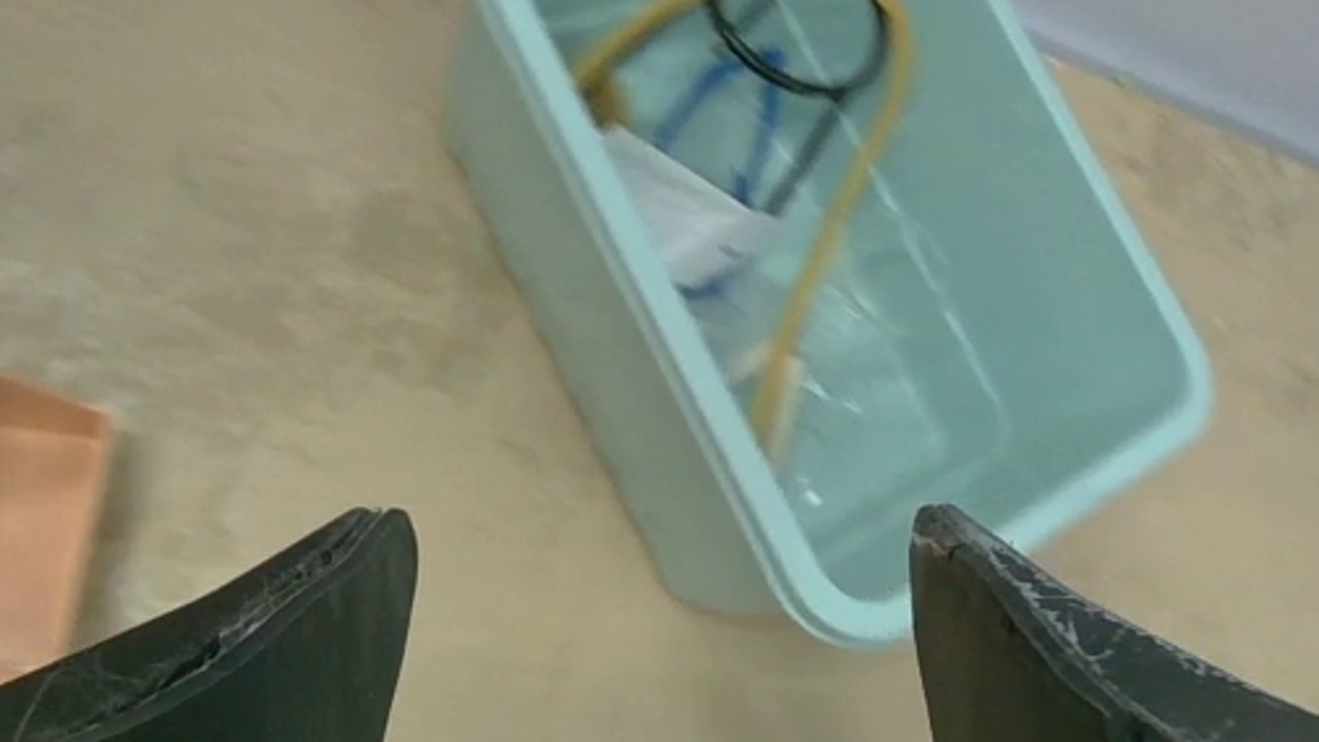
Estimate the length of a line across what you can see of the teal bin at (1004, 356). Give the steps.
Physical size ≈ 22.8 cm
Opposite edges: (542, 329), (1035, 55)
Apparent size = sqrt((1035 - 542)^2 + (329 - 55)^2) = 564 px
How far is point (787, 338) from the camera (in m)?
0.484
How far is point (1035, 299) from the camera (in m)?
0.487
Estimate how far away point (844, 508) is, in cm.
52.2
